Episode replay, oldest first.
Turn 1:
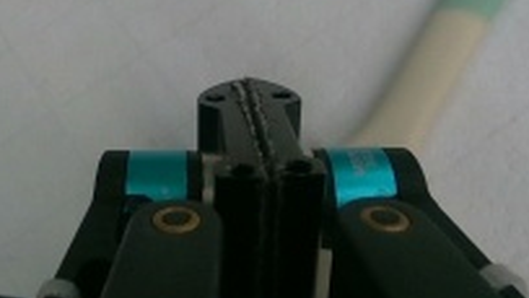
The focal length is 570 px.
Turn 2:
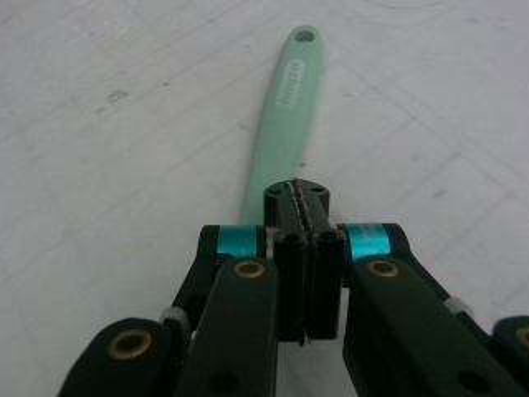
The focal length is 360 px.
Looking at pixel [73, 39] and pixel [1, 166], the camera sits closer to pixel [1, 166].
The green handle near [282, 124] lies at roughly 0.127 m from the camera.
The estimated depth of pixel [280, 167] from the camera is 0.119 m.
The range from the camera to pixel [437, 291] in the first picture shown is 0.061 m.
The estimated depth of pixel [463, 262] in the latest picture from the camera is 0.100 m.
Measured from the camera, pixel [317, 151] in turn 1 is 0.084 m away.
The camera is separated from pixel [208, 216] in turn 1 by 0.070 m.
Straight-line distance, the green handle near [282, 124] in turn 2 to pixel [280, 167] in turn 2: 0.017 m.
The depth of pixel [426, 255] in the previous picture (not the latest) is 0.067 m.
